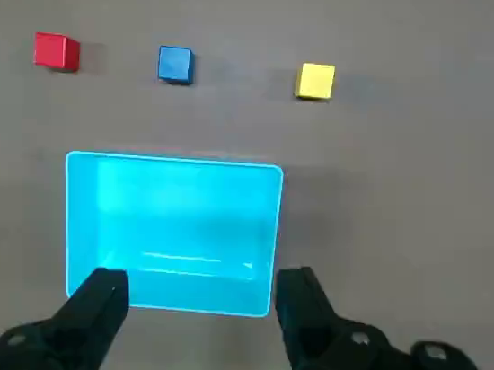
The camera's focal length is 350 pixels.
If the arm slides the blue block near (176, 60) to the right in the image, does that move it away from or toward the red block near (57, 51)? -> Away from.
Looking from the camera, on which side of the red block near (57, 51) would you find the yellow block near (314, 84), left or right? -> Right.
